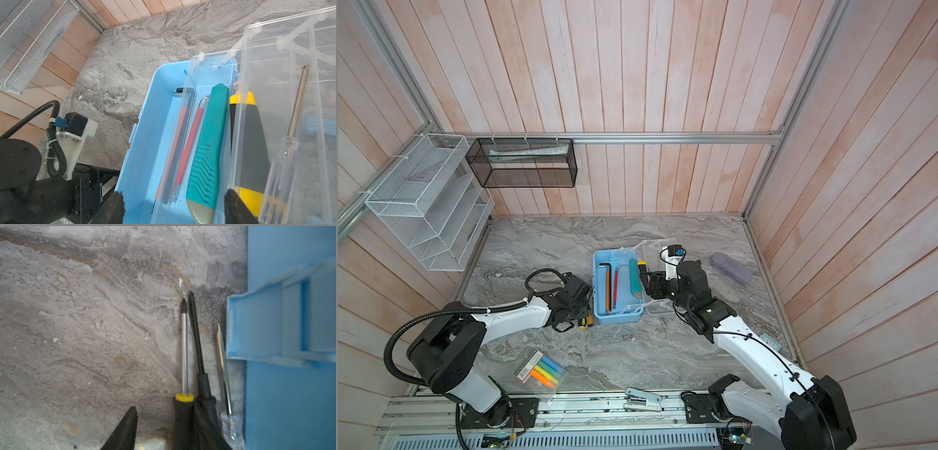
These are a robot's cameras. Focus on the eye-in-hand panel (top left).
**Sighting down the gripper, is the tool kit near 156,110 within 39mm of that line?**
no

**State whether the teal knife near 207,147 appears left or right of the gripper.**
right

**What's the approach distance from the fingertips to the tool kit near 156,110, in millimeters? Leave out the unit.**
239

